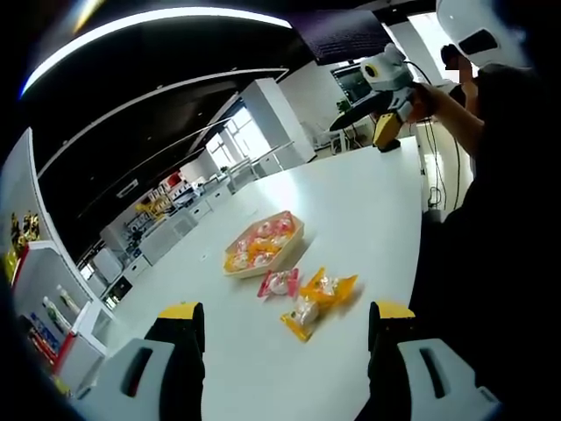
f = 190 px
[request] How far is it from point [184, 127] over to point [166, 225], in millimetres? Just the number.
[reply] 4389
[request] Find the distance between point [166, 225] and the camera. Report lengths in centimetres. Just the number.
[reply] 102.4
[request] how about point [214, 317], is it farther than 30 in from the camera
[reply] Nope
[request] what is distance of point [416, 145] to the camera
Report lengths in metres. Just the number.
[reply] 0.492
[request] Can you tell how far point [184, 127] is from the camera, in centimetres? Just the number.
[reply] 409.5
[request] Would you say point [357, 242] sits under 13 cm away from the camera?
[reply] Nope
